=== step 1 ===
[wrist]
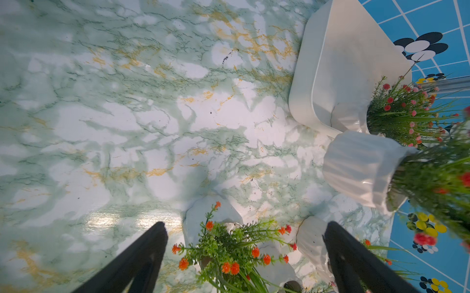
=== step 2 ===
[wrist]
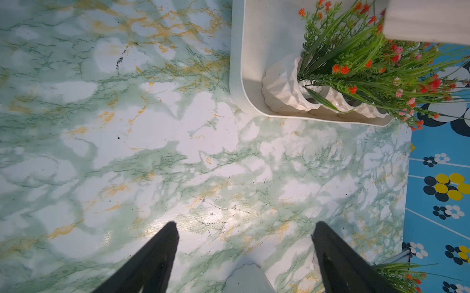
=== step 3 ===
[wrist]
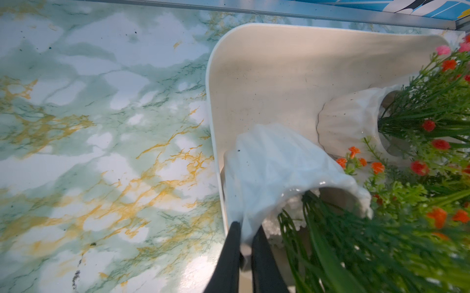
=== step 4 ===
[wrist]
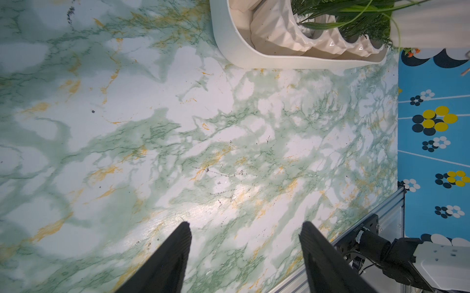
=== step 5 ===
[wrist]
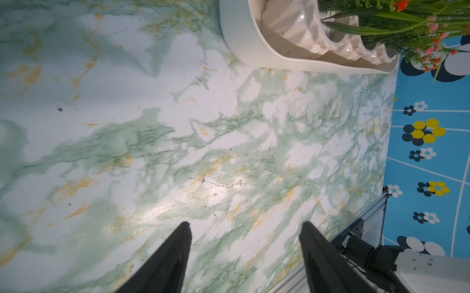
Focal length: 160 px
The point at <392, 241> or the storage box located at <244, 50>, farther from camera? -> the point at <392, 241>
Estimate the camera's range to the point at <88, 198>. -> 15.7 cm
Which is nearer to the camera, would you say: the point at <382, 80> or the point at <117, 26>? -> the point at <117, 26>
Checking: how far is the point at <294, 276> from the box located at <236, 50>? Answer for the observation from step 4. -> 43.9 cm
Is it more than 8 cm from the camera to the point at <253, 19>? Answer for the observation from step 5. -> yep
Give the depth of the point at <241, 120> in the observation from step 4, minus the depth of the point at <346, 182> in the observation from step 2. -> -14.7 cm
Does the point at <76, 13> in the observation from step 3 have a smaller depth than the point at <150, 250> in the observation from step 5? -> yep
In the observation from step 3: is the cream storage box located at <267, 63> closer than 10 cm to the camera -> nope
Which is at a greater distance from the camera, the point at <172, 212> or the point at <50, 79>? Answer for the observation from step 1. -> the point at <172, 212>
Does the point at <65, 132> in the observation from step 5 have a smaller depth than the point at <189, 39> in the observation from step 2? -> yep
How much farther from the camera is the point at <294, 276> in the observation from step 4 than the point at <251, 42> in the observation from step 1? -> 4.9 cm
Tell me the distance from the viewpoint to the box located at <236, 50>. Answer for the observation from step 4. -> 20.3 cm
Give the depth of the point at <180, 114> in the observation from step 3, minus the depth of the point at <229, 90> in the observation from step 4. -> -7.0 cm
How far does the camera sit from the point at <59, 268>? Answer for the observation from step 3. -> 15.5 cm
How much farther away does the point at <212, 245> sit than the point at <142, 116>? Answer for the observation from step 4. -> 5.9 cm
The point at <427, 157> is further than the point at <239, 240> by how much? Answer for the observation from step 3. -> 9.0 cm
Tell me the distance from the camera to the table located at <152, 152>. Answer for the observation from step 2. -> 23.7 cm
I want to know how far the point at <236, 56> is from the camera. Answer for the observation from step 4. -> 21.9 cm
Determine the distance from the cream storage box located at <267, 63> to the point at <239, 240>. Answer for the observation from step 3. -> 19.0 cm
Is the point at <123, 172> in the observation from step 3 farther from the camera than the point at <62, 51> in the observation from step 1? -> nope
